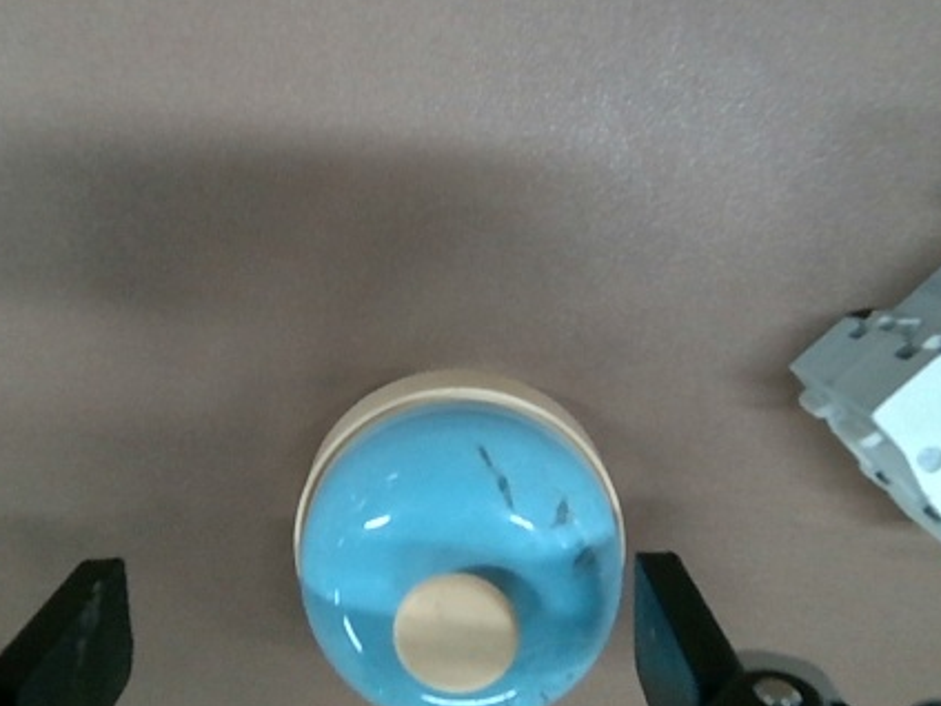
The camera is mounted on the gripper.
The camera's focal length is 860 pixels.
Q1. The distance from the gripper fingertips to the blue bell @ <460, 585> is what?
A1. 3.2 centimetres.

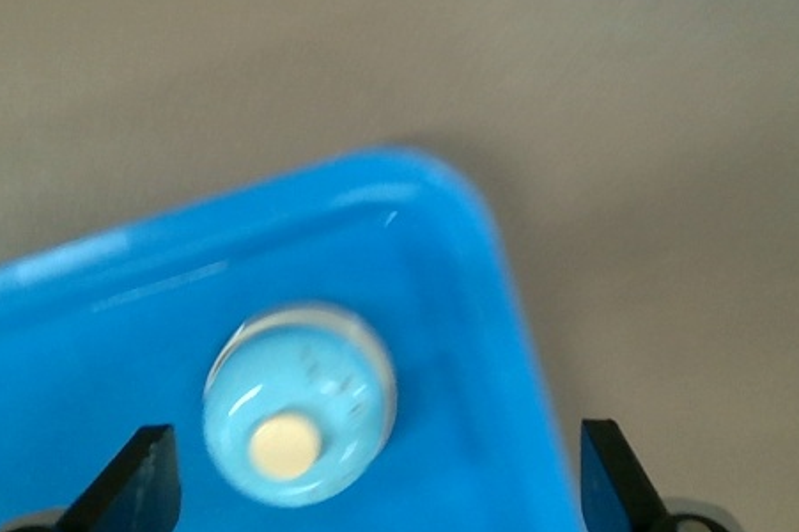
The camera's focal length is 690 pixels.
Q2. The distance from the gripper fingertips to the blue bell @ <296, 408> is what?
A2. 5.2 centimetres.

